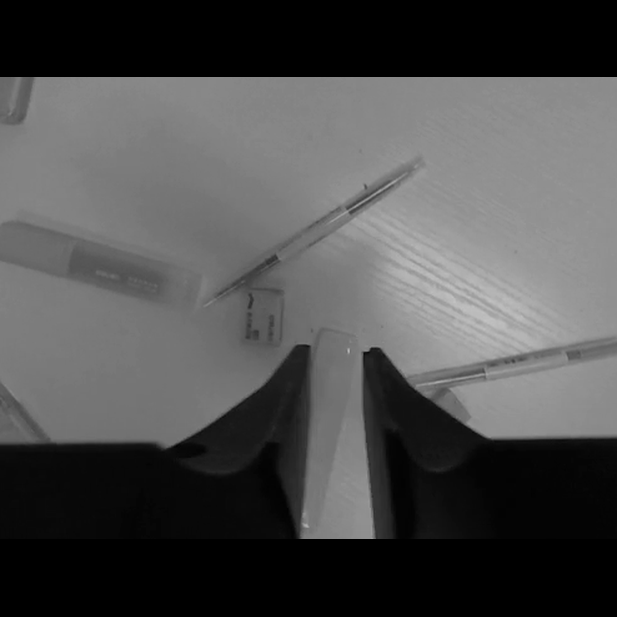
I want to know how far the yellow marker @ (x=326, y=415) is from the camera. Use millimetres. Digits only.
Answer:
289
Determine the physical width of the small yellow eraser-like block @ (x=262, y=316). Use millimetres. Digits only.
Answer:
22
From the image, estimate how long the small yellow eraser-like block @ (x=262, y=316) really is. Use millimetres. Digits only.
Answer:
34
